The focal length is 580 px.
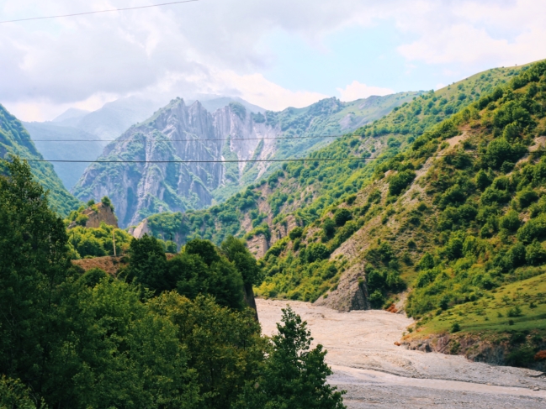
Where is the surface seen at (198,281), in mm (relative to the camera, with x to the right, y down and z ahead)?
(-9468, 9903, 74472)

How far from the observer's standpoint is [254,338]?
4459cm

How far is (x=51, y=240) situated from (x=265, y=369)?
1520 centimetres

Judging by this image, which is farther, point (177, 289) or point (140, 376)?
point (177, 289)

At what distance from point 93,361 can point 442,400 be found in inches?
1733

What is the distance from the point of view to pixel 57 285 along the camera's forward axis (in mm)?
31177

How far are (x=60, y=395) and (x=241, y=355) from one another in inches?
570

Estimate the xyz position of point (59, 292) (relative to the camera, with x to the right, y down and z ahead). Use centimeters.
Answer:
(-1130, 467, 3083)

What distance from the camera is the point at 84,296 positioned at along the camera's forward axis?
109 ft

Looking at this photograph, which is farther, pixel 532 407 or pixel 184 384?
pixel 532 407

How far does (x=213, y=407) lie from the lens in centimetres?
3838

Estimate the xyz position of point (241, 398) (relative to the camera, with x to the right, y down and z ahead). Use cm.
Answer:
(-191, 1194, 3574)

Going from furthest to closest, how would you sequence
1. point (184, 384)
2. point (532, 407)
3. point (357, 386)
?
point (357, 386) > point (532, 407) > point (184, 384)

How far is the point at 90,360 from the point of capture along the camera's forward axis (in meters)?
31.3

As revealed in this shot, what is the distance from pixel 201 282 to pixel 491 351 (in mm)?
39620

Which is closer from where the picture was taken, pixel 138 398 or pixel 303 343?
pixel 138 398

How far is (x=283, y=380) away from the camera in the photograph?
35731 mm

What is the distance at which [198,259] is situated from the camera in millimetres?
79917

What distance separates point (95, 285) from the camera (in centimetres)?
5924

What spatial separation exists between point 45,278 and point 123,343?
1527 cm

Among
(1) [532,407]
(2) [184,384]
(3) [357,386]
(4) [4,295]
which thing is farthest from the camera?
(3) [357,386]

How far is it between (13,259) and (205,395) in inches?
539

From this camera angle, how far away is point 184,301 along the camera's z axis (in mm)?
48369
